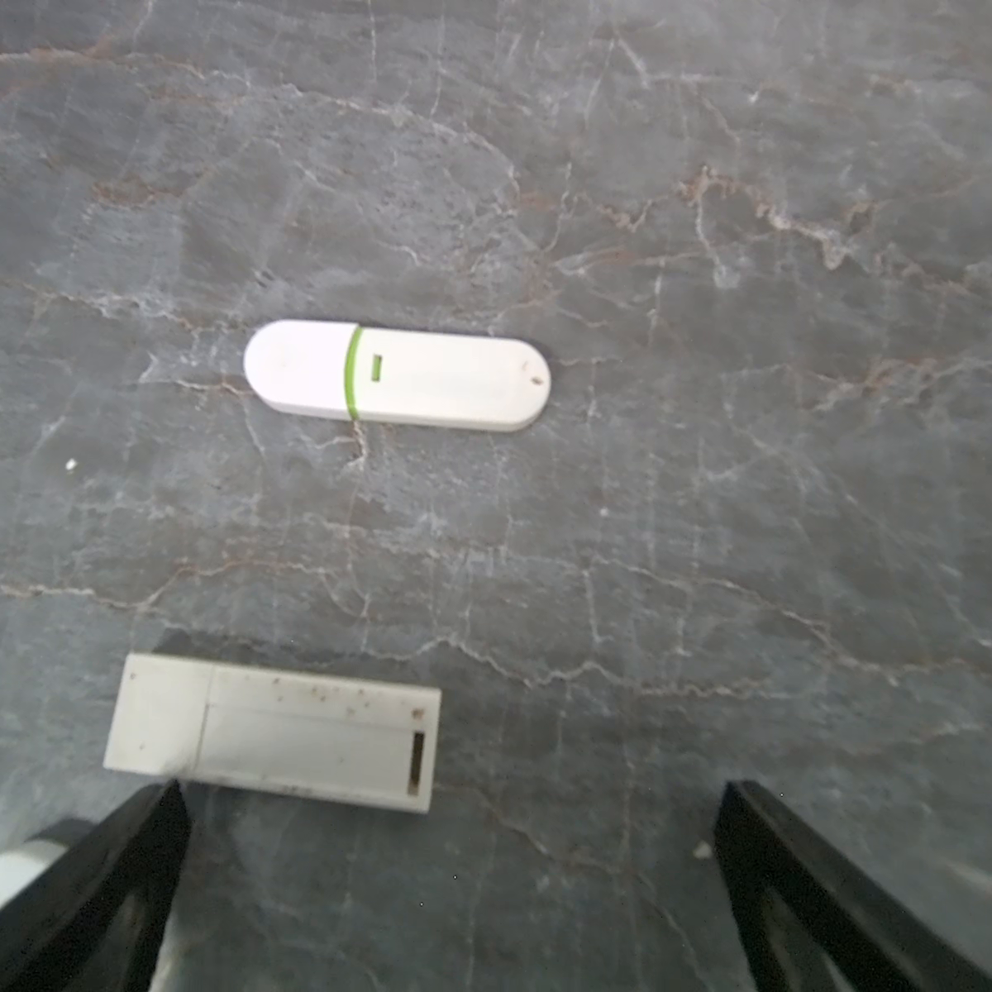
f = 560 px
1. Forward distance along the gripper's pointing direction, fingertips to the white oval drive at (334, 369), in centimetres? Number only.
4.4
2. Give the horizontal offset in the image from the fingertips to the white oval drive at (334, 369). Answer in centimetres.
left by 2.4
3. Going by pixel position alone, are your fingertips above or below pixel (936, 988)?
above
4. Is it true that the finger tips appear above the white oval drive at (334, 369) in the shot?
no
